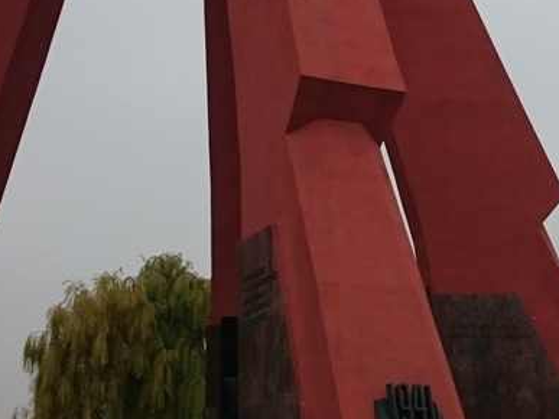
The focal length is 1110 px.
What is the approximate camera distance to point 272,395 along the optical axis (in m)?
9.72

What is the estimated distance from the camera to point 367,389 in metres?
8.62

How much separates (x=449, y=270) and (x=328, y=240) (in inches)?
150

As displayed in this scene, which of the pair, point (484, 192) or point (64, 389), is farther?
point (64, 389)

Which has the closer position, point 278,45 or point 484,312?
point 278,45

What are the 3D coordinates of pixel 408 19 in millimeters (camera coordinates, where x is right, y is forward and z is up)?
(1568, 13553, 2332)

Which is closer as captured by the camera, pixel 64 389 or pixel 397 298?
pixel 397 298

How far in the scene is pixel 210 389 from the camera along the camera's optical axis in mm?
15282

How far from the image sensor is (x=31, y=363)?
23163 mm

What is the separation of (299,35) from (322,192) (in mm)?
1443

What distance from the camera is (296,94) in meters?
9.78

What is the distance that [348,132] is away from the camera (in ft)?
33.0

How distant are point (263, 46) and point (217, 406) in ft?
19.2

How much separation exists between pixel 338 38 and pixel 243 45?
1363 millimetres

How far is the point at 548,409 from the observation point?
40.0ft

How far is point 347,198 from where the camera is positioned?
961 centimetres

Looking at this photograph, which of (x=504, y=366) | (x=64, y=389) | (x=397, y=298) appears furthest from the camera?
(x=64, y=389)

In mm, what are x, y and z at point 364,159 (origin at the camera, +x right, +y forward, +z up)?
(759, 9917, 440)

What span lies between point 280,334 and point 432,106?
4716mm

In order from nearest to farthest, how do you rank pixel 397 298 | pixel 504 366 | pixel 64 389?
1. pixel 397 298
2. pixel 504 366
3. pixel 64 389

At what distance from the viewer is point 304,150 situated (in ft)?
32.2

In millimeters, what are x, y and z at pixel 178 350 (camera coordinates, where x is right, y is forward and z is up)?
(-1907, 23052, -2760)

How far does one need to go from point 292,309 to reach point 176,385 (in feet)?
43.9
